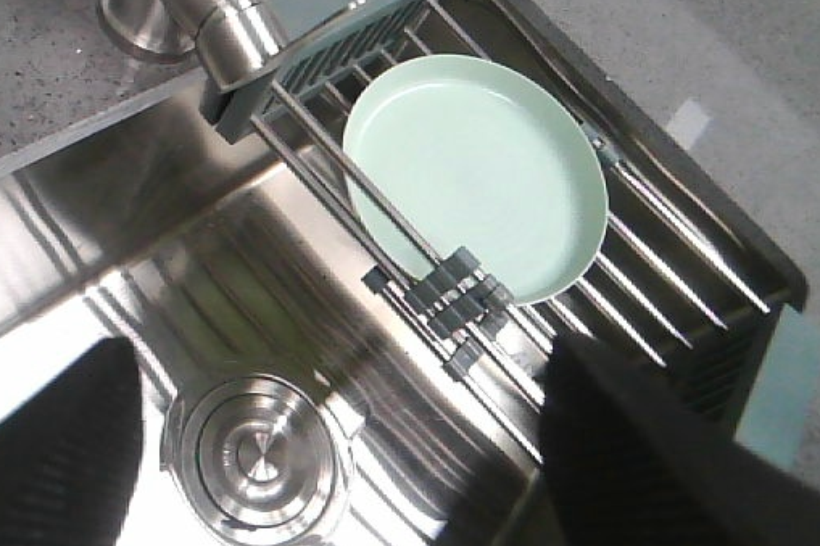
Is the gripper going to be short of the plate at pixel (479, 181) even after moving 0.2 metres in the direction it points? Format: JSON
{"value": true}
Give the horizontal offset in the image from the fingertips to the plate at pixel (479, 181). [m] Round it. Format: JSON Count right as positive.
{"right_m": 0.10}
